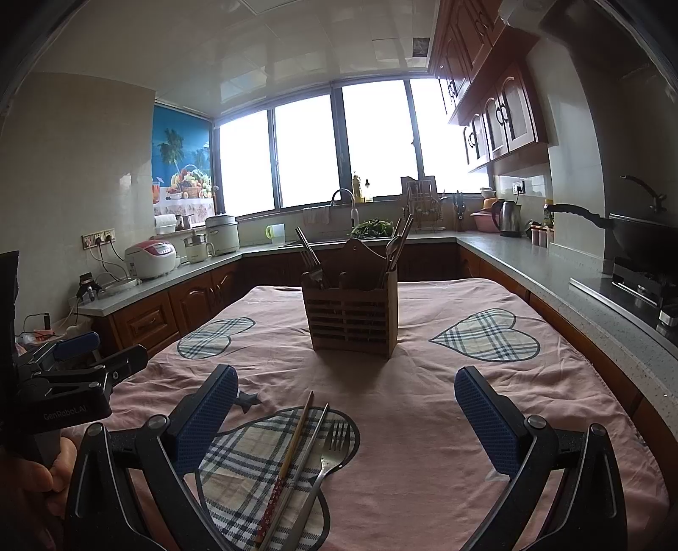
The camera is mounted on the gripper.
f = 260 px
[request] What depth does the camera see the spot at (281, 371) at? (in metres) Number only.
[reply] 0.393
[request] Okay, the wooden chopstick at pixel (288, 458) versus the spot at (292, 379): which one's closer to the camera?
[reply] wooden chopstick at pixel (288, 458)
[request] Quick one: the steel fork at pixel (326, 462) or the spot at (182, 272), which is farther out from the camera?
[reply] spot at (182, 272)
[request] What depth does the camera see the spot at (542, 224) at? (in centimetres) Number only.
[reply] 114.0
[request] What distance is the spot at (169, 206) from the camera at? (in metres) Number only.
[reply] 1.752
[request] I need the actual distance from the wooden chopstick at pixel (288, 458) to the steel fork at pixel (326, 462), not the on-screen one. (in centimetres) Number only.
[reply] 4.0
